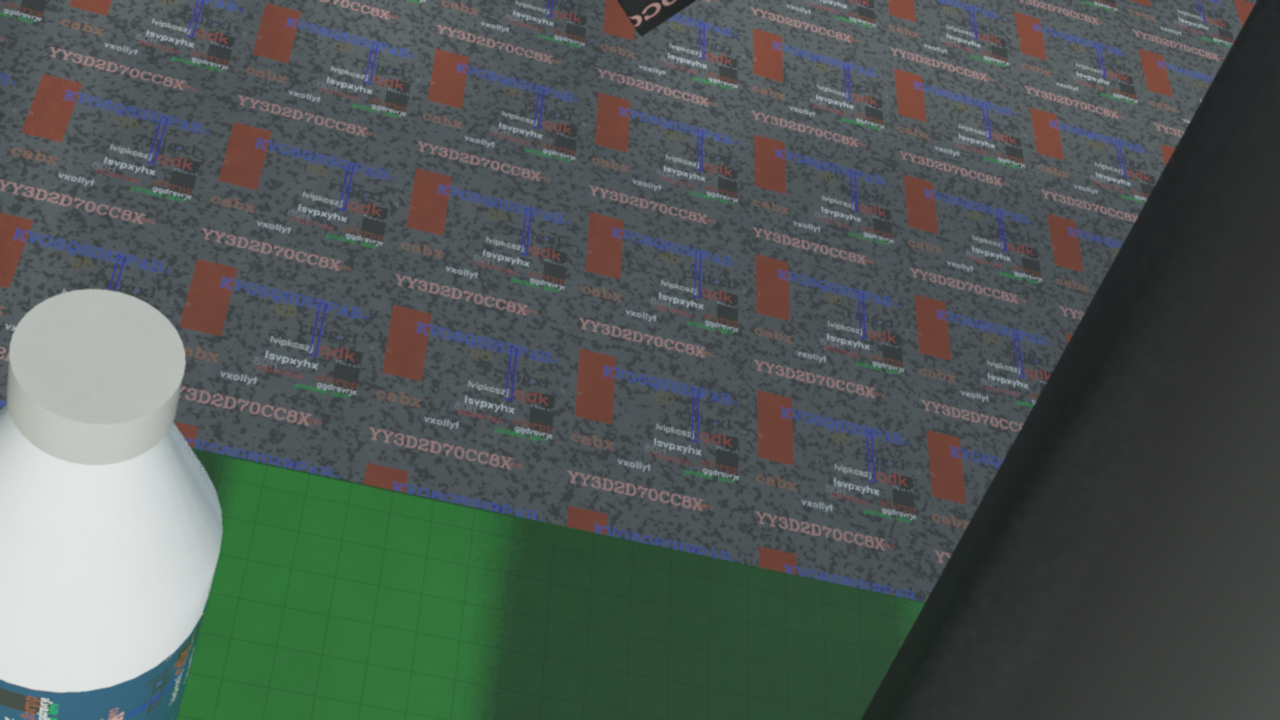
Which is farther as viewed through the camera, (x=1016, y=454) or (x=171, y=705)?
(x=171, y=705)

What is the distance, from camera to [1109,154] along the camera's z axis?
203.1 cm

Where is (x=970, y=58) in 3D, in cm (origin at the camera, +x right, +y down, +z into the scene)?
(39.7, -36.2, 205.9)

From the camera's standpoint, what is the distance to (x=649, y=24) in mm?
611

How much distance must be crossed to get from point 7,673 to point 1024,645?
0.215 metres

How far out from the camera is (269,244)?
154.5 centimetres

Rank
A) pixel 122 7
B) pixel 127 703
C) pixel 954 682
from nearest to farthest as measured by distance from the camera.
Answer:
pixel 954 682, pixel 127 703, pixel 122 7

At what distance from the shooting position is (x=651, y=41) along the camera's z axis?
188.8cm

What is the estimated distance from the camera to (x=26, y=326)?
0.305m

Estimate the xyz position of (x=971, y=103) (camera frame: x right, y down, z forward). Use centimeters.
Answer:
(38.7, -30.0, 200.5)

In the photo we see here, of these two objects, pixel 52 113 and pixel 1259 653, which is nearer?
pixel 1259 653

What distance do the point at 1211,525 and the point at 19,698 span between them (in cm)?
25.0

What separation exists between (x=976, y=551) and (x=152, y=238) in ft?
4.482

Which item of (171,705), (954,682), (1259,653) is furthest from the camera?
(171,705)

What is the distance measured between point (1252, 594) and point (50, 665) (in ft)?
0.778

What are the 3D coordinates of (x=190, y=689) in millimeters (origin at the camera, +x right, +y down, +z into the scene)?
(-124, 91, 472)

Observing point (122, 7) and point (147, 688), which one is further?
point (122, 7)

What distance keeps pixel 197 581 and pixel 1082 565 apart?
200 mm

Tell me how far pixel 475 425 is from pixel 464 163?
1.030 feet

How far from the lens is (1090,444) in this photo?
0.207 m

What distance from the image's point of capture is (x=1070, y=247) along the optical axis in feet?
6.245

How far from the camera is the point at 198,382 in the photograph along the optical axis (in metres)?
1.432

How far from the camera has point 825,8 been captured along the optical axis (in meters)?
2.027
